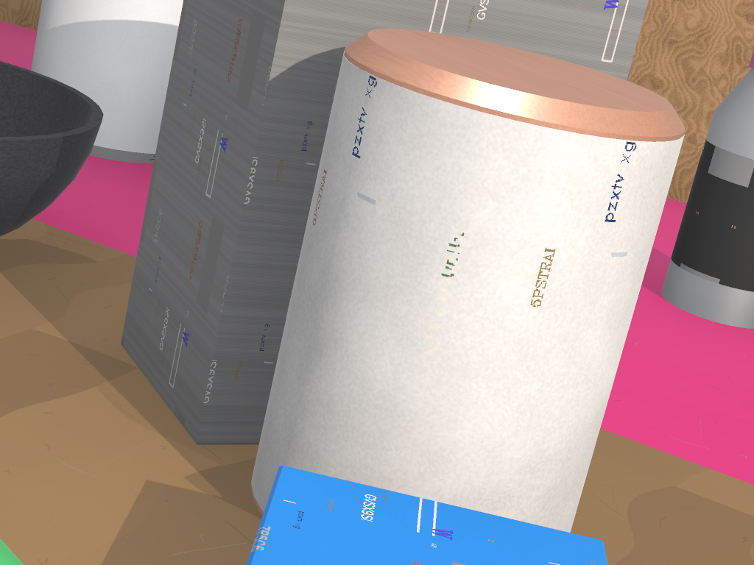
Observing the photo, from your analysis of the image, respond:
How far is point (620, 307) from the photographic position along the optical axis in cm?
30.9

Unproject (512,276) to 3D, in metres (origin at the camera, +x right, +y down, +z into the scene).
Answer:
(0.026, -0.001, 0.291)

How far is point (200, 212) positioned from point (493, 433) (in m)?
0.107

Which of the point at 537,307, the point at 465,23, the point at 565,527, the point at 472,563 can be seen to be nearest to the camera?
the point at 472,563

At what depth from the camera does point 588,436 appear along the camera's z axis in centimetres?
32.0

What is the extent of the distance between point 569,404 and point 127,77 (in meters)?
0.338

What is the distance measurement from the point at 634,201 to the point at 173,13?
33.8 cm

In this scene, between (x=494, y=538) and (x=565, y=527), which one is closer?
(x=494, y=538)

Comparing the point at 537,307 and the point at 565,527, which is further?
the point at 565,527

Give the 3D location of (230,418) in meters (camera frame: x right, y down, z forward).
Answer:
(-0.036, 0.034, 0.367)

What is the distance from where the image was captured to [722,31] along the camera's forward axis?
2.523 feet

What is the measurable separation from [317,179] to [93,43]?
0.301 metres

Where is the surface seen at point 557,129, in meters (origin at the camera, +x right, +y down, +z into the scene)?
(0.034, -0.029, 0.283)

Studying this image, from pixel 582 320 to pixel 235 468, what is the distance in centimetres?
10.2

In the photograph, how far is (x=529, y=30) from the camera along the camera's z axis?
36.4 cm

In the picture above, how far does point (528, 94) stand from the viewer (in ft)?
0.933

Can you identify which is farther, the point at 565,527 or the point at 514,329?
the point at 565,527

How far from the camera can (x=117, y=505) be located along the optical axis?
12.87 inches

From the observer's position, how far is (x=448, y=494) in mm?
305

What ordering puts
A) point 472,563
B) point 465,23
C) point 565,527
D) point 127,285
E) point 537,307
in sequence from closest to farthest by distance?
point 472,563, point 537,307, point 565,527, point 465,23, point 127,285

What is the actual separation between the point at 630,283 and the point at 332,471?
0.240 ft

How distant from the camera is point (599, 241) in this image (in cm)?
29.5

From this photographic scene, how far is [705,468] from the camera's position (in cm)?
42.7
